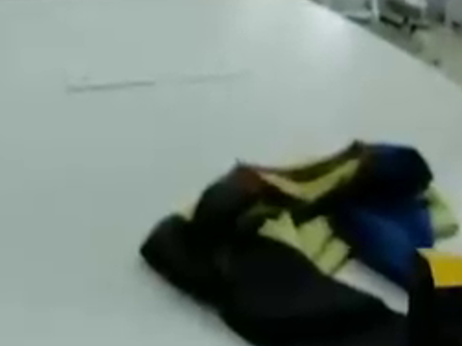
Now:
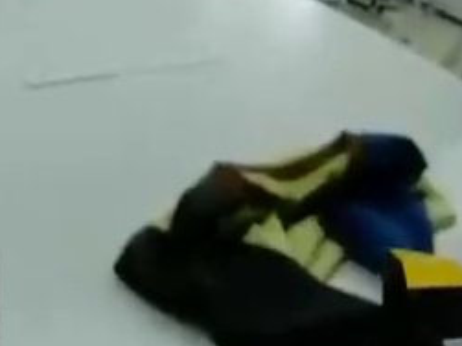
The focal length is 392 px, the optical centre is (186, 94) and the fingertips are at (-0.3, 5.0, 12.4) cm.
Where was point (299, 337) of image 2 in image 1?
[296, 322]
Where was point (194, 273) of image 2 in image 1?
[216, 260]
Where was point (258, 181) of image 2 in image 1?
[275, 181]
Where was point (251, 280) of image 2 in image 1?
[263, 269]
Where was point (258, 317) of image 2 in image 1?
[266, 301]
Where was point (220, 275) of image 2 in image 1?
[236, 263]
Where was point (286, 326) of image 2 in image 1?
[287, 312]
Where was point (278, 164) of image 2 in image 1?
[294, 167]
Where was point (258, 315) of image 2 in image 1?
[266, 299]
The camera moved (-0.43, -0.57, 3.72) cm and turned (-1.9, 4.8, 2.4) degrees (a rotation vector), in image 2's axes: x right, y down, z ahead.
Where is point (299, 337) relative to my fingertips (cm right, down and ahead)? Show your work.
Match in image 1: (296, 322)
Lens distortion: too large to triangulate
Estimated depth ≈ 20.0 cm
Right of the camera ≈ 7.0 cm
Down from the camera ≈ 15.0 cm
From the fingertips = (right, down, depth) - fingertips = (7.0, 15.0, 20.0) - (-0.3, 5.0, 12.4) = (7.3, 10.0, 7.6) cm
Would the fingertips close on that exact spot? no
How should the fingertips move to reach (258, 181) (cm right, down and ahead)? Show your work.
Match in image 1: (275, 181)
Lens distortion: too large to triangulate
Estimated depth ≈ 29.4 cm
Right of the camera ≈ 5.6 cm
Down from the camera ≈ 6.7 cm
From the fingertips = (right, down, depth) - fingertips = (5.6, 6.7, 29.4) - (-0.3, 5.0, 12.4) = (5.9, 1.7, 17.0) cm
Would the fingertips close on that exact spot? no
